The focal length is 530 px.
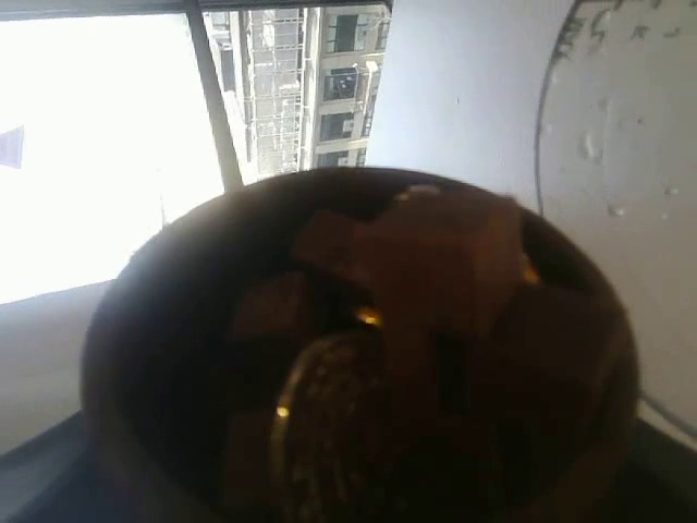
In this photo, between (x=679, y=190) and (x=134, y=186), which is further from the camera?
(x=134, y=186)

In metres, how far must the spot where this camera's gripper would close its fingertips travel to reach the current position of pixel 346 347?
0.042

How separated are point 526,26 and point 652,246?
28.3 cm

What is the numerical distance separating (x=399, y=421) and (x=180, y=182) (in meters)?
1.491

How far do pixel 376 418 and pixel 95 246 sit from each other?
144.1cm

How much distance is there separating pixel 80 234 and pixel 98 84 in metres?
0.500

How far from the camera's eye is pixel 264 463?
7.1 cm

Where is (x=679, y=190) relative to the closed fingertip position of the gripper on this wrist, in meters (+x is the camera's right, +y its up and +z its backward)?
(0.076, 0.043, -0.007)

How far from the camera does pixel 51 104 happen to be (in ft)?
5.016

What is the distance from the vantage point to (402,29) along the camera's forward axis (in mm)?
560

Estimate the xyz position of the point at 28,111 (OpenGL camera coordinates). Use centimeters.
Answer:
(-88.1, 34.8, -149.8)

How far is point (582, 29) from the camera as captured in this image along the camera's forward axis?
10.7 cm

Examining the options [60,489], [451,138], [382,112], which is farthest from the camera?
[382,112]

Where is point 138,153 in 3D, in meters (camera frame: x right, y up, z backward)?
(-0.585, 0.237, -1.513)

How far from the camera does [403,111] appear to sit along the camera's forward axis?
1.939 feet

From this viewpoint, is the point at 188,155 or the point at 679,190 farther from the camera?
the point at 188,155

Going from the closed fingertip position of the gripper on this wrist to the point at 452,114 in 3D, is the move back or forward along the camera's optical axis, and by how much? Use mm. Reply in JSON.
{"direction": "forward", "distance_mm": 368}

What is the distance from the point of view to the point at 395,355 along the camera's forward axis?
2.93 inches

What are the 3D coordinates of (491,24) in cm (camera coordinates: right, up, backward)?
(10.8, 16.0, -40.6)

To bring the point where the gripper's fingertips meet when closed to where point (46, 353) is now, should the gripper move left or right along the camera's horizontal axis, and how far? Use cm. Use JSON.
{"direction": "left", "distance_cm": 30.5}

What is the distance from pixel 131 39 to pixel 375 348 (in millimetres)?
1866

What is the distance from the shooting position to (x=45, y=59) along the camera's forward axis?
1.592 m

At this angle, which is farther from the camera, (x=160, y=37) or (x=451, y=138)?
(x=160, y=37)

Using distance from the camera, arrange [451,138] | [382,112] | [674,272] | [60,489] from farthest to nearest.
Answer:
1. [382,112]
2. [451,138]
3. [674,272]
4. [60,489]

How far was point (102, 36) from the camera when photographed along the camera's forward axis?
167.9 centimetres

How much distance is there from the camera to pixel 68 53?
162.0 cm
